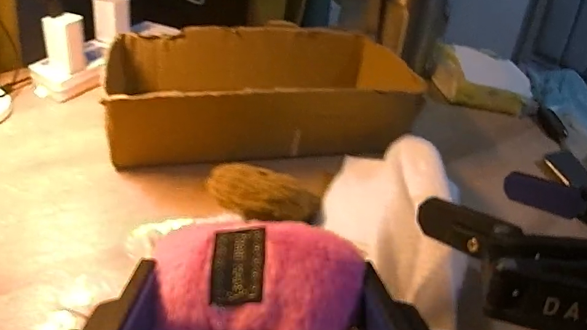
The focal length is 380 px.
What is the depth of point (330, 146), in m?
0.310
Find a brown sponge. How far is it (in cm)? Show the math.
Pixel: (253, 192)
Edges: (206, 181), (319, 209)
Size in pixels = √((319 - 206)² + (209 - 181)²) = 116 px
True size ≈ 7.5 cm
Distance = focal length × true size / size in pixels = 380 × 7.5 / 116 = 24.6 cm
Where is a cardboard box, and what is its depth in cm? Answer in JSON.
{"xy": [202, 94], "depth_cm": 24.7}
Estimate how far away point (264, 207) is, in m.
0.220
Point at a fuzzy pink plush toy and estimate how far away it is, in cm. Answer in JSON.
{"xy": [271, 294], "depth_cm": 10.2}
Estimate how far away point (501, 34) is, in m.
1.644
